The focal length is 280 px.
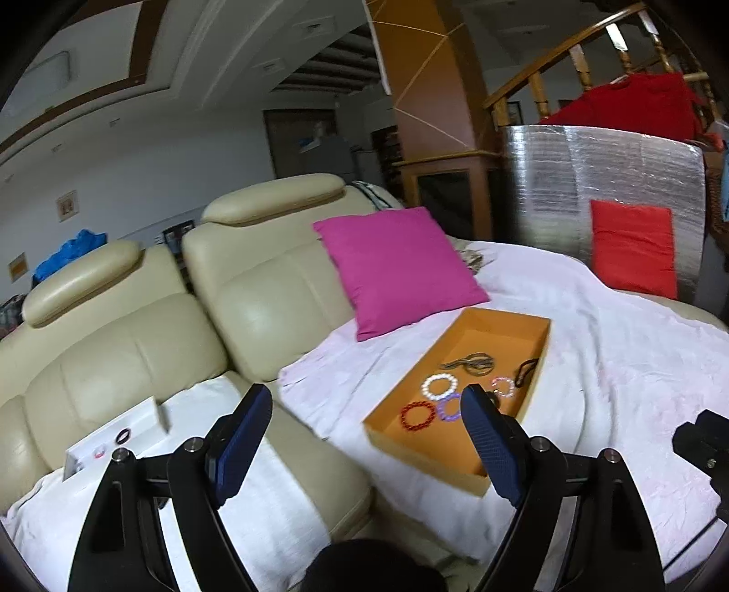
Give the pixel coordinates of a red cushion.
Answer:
(634, 248)

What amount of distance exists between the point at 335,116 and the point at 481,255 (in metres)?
5.31

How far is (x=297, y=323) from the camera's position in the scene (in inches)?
27.26

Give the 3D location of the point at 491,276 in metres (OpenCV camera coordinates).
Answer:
(0.410, -0.117, 0.832)

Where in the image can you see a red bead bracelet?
[418, 415]

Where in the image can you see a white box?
(114, 433)

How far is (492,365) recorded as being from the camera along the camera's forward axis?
48.2 cm

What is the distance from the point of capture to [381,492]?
1.383ft

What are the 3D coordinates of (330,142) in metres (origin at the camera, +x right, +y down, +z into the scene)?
(-0.546, -2.771, 3.925)

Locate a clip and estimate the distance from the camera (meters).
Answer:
(474, 362), 0.493 meters

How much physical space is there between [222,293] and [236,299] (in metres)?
0.06

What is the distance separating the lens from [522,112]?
10.089 ft

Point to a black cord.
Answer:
(526,370)

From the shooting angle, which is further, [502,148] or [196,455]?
[502,148]

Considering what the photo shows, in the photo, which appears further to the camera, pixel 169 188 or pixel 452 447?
pixel 169 188

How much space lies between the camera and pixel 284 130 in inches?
153.11

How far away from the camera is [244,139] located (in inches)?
138.15

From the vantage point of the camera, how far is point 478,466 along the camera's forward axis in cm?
32.3

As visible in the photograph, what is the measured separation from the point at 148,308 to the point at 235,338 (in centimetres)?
30.2

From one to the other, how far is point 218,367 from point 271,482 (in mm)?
465

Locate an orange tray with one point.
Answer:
[460,469]

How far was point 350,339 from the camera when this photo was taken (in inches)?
27.45

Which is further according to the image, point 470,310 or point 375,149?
point 375,149
